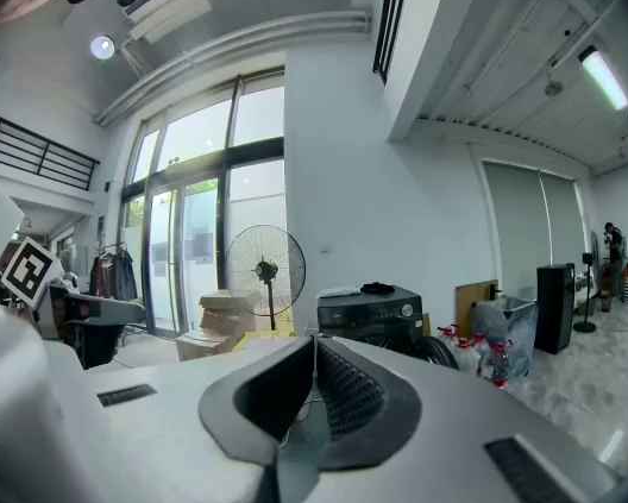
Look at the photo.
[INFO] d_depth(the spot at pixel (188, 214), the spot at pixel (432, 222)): 63 centimetres
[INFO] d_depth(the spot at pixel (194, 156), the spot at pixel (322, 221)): 52 centimetres
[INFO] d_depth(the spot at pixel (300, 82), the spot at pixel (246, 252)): 25 centimetres
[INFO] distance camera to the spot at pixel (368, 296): 109 centimetres
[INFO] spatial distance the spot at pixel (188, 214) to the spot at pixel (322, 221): 197 centimetres
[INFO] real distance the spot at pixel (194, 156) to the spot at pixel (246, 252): 201 centimetres
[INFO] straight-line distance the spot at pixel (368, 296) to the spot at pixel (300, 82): 269 centimetres
